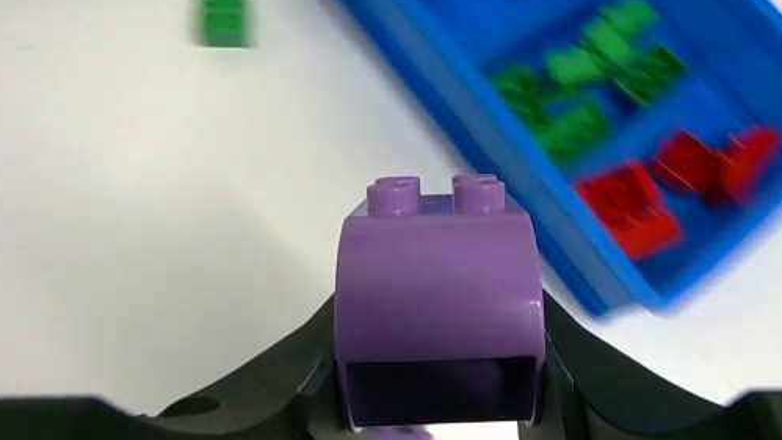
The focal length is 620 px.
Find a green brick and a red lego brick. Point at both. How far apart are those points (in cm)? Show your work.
Green brick: at (220, 18), depth ≈ 38.9 cm
Red lego brick: at (684, 166), depth ≈ 40.0 cm
Difference in the image plane ≈ 31.2 cm
Depth difference = 40.0 − 38.9 = 1.1 cm
Distance = √(difference in the image plane² + depth difference²) = √(31.2² + 1.1²) = 31.2 cm
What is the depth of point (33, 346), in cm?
33.2
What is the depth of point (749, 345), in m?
0.399
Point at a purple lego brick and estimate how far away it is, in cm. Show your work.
Pixel: (439, 339)
Opposite edges: (336, 305), (541, 294)
Size in the image = √((541 − 336)² + (305 − 294)²) = 205 px
Physical size ≈ 3.3 cm
Depth = focal length × physical size / size in the image = 620 × 3.3 / 205 = 10.0 cm
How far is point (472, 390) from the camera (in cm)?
10.2
